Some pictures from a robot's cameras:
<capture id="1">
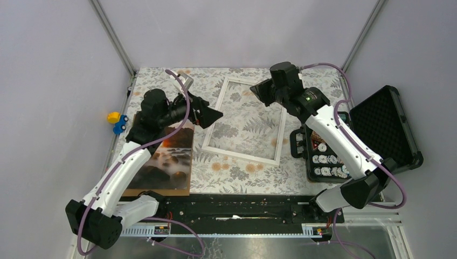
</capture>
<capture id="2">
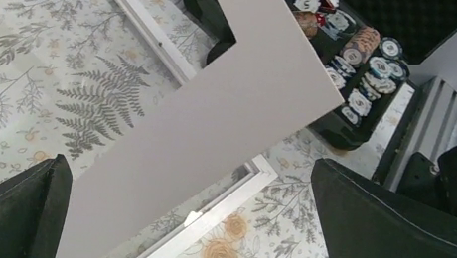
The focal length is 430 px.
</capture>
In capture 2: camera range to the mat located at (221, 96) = 192 millimeters
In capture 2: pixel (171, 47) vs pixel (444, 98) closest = pixel (171, 47)
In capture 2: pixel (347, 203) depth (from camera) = 119 millimeters
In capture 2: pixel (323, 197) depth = 141 millimeters
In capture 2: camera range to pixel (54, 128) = 457 millimeters
